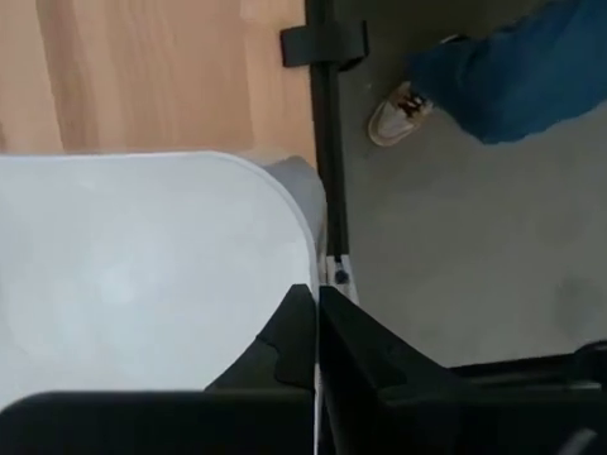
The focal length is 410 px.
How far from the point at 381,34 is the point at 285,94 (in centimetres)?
89.9

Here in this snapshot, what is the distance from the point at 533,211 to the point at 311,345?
130.1cm

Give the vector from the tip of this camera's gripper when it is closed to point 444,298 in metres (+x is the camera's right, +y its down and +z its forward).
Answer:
(0.404, 0.188, 1.103)

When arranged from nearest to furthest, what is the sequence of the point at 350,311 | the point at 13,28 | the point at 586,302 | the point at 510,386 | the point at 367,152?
the point at 350,311 < the point at 13,28 < the point at 510,386 < the point at 367,152 < the point at 586,302

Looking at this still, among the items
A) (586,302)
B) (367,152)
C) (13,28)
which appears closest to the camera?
(13,28)

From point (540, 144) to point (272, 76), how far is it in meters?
1.102

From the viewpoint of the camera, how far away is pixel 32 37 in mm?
275

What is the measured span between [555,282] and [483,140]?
874 mm

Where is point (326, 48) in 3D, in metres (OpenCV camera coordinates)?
(0.016, -0.128, 0.296)

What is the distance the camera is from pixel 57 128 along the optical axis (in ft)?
0.945

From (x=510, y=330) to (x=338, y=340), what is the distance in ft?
4.462

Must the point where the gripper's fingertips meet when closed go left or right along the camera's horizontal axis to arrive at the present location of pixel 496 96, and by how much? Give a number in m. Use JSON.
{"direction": "right", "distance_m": 0.242}

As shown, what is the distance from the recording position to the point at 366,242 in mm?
1167

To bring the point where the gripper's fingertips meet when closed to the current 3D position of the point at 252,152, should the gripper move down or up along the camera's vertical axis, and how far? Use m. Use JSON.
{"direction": "up", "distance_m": 0.077}

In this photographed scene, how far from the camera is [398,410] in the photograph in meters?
0.051

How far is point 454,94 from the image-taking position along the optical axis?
600mm

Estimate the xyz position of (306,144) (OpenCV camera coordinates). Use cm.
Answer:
(0.2, -6.3, 31.5)

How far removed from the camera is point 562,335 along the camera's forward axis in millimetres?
1285

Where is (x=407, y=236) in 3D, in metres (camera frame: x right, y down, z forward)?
(0.291, 0.027, 1.174)

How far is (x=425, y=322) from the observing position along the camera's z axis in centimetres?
122.0

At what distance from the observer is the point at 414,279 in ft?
3.914

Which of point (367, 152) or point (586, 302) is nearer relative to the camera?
point (367, 152)

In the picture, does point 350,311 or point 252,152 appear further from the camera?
point 252,152

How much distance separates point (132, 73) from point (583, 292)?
140.1 centimetres

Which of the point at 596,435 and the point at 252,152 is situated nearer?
the point at 596,435

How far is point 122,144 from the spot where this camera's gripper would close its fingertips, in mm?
246

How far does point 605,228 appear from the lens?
4.034 feet
